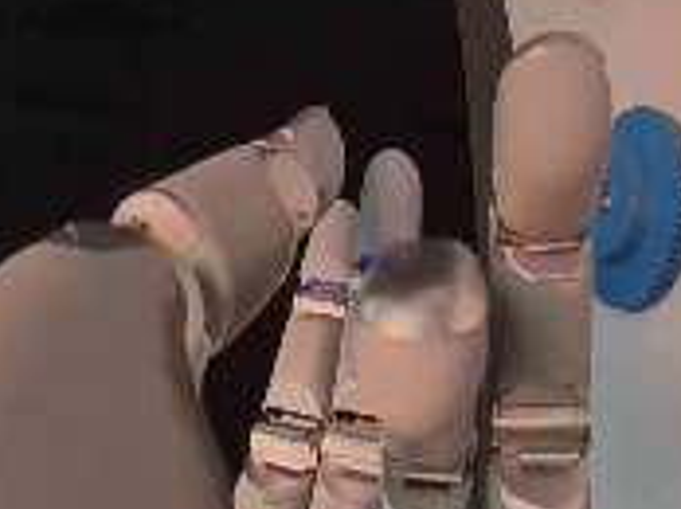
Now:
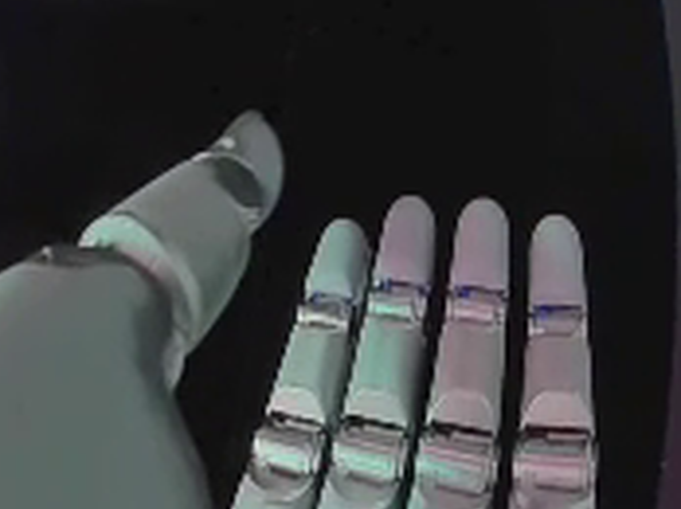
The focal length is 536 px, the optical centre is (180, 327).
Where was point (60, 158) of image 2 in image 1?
out of view
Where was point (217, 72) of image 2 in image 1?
[75, 201]
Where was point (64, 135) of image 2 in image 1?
out of view
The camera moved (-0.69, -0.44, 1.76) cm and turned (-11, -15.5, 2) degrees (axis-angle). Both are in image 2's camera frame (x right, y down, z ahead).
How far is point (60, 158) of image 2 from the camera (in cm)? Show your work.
Match in image 1: out of view, so can't triangulate
Depth: about 75.7 cm
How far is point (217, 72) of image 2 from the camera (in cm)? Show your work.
Match in image 1: (75, 201)
Lens distortion: too large to triangulate
Depth: about 67.8 cm
